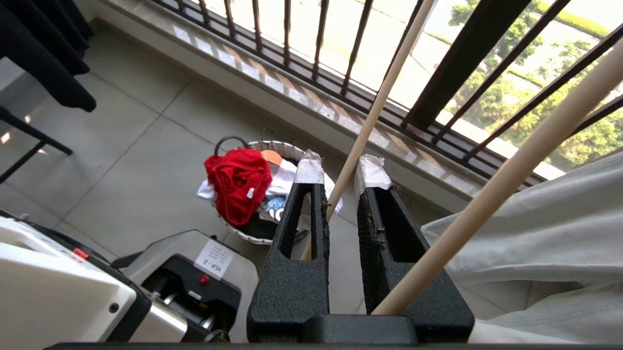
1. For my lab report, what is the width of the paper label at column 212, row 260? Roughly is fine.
10 centimeters.
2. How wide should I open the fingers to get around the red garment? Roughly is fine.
17 centimeters.
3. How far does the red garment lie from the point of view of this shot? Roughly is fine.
97 centimeters.
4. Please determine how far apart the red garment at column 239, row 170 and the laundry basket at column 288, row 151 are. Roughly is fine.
21 centimeters.
